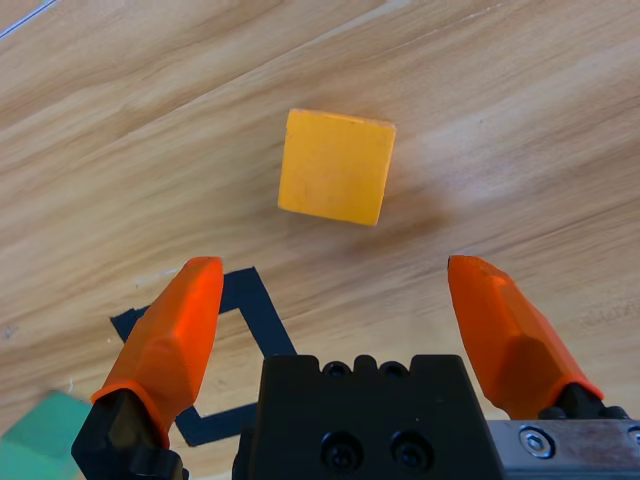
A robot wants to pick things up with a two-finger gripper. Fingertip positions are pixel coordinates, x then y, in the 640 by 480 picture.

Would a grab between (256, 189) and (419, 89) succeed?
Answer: Yes

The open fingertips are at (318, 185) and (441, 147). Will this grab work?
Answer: No

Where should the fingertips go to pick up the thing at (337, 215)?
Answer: [[273, 148], [411, 173]]

